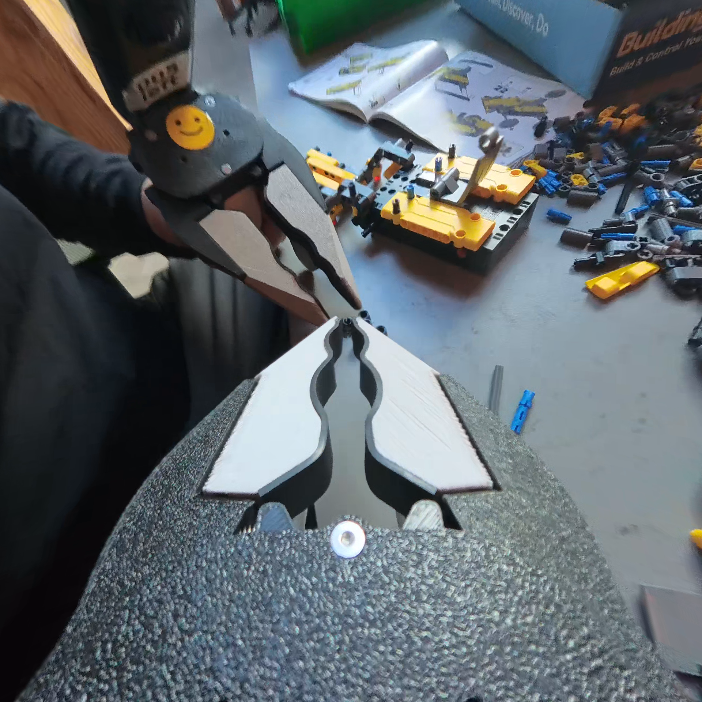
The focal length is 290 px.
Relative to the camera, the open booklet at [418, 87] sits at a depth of 308 mm.
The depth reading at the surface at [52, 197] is 284 mm.
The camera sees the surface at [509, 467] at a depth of 68 mm.
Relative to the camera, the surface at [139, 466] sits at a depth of 225 mm.
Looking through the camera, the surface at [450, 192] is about 195 mm away.
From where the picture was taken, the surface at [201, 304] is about 333 mm away.
